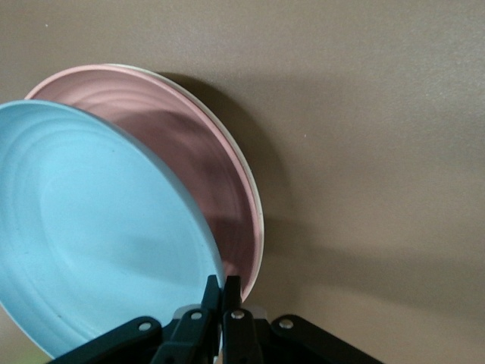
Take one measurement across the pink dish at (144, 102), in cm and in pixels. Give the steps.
Real size ≈ 15.0 cm
Edges: (77, 67), (262, 238)
Size in pixels = sqrt((262 - 77)^2 + (238 - 67)^2) = 252 px
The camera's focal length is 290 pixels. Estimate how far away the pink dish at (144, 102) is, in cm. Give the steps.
Depth = focal length * real size / size in pixels = 290 * 15.0 / 252 = 17.3 cm
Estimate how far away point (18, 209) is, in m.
0.196
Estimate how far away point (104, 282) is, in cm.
20.5
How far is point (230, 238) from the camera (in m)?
0.195
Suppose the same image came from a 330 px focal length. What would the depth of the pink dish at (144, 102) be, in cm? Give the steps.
Depth = focal length * real size / size in pixels = 330 * 15.0 / 252 = 19.6 cm
